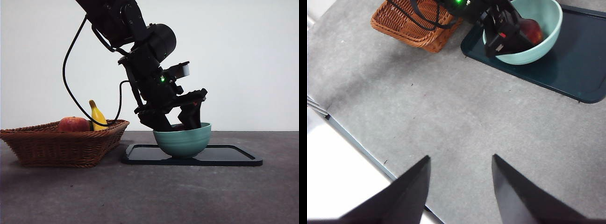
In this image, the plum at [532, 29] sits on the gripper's right.
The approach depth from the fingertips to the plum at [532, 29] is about 23.0 centimetres.
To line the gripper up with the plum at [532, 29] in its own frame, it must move 7.2 centimetres up.
